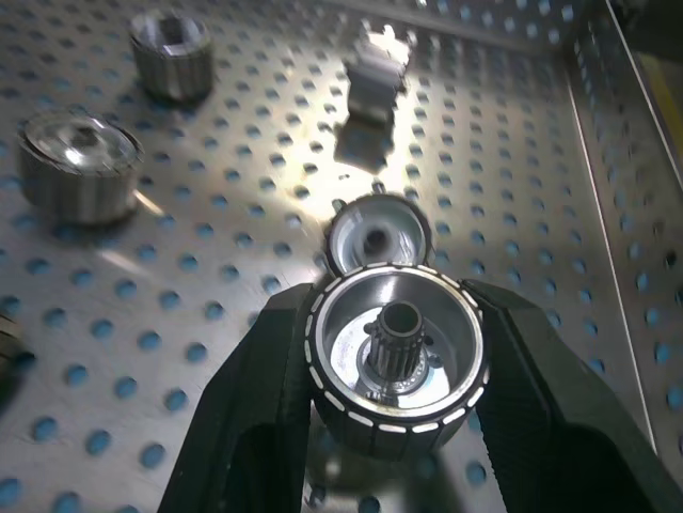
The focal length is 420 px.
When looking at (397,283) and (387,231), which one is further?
(387,231)

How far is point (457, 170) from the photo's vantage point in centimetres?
19.7

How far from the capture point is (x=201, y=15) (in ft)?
0.81

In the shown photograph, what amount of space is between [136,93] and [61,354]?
0.433 ft

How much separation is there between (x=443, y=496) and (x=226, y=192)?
131 mm

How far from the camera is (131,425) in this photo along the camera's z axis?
11.6 centimetres

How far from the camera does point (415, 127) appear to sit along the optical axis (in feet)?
0.69

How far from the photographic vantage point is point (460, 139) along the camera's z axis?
211 mm

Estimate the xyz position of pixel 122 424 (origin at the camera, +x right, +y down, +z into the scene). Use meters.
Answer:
(-0.062, 0.046, 0.116)

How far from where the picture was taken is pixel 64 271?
5.49 inches

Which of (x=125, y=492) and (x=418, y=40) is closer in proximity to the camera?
(x=125, y=492)

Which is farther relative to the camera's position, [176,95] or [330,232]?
[176,95]

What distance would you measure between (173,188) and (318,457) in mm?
116

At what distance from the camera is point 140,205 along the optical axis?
6.29 inches

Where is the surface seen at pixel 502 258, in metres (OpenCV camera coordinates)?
(0.064, -0.001, 0.170)

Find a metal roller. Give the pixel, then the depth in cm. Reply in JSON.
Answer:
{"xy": [394, 358], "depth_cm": 8.3}

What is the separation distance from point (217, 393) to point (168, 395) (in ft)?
0.21

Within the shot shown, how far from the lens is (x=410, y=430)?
2.95 inches
